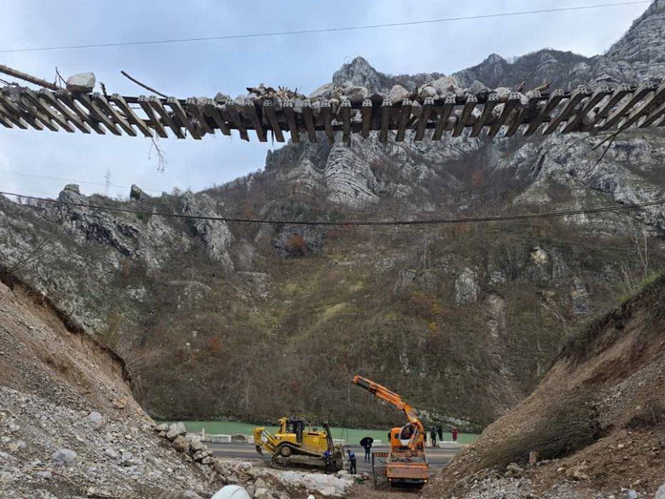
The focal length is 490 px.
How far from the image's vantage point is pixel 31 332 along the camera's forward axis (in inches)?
365

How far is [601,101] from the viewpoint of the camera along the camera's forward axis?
6364 millimetres

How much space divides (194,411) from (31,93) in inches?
1568

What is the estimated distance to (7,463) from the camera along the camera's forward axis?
511cm

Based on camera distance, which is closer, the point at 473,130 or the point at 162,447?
the point at 473,130

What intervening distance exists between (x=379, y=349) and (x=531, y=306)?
1846 centimetres

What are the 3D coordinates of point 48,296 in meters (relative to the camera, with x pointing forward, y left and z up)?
(12.03, 7.04, -1.16)

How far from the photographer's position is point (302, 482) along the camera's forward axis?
13.3 meters

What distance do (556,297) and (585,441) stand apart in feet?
168

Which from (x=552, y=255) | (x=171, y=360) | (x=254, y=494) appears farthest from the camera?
(x=552, y=255)

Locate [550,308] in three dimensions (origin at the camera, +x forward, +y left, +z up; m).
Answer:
(53.41, -24.03, -6.51)

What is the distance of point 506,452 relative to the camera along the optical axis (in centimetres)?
883

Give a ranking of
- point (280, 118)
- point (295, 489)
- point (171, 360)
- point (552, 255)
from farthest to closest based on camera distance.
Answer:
point (552, 255), point (171, 360), point (295, 489), point (280, 118)

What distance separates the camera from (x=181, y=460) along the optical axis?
8.51 m

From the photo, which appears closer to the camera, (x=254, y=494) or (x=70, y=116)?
(x=70, y=116)

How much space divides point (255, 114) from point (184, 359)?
47.6 m

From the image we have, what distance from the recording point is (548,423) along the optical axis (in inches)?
369

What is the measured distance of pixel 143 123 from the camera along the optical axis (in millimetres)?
6202

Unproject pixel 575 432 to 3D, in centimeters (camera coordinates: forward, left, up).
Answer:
(804, -403, -303)

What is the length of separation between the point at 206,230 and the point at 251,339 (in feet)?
86.4

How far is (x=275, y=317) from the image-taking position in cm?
6276

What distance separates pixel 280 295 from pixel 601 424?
62.9 meters

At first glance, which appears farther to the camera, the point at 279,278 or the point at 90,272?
the point at 279,278
